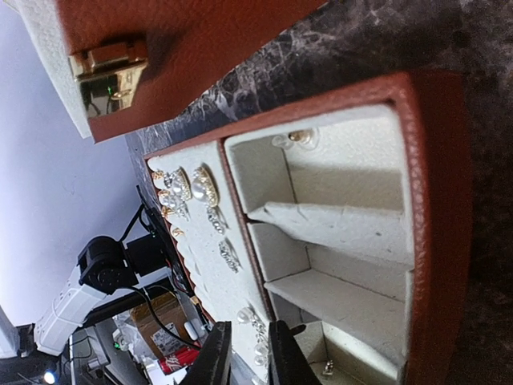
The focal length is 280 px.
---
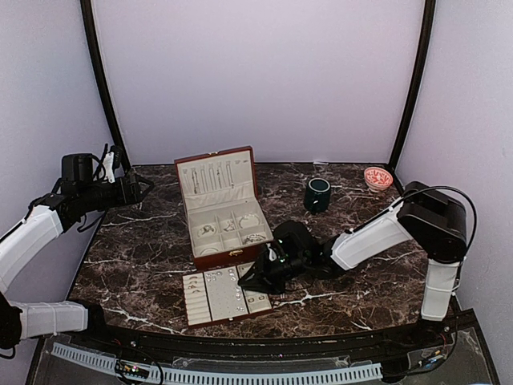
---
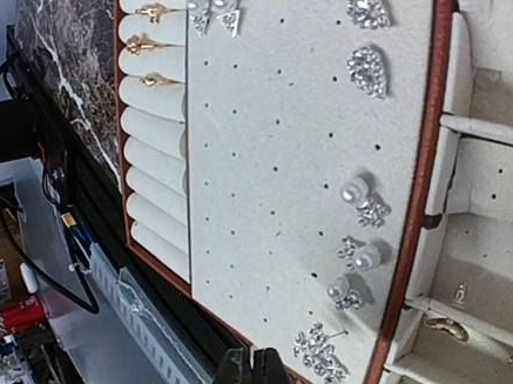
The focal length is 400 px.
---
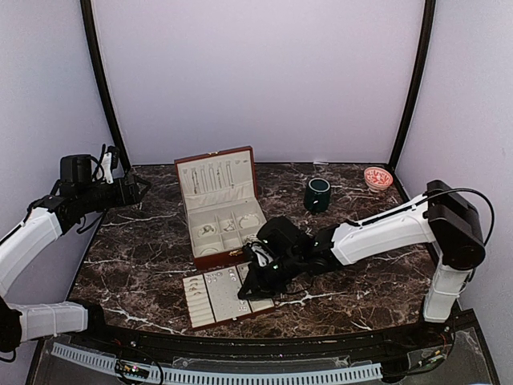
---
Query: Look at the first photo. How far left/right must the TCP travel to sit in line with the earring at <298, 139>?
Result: 0.5 inches right
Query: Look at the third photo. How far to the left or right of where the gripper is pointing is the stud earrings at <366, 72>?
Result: 1.0 inches right
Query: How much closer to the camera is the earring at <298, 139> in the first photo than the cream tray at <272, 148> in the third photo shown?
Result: 1.8 inches
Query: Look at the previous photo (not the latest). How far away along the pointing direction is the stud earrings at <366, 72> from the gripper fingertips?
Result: approximately 1.0 inches
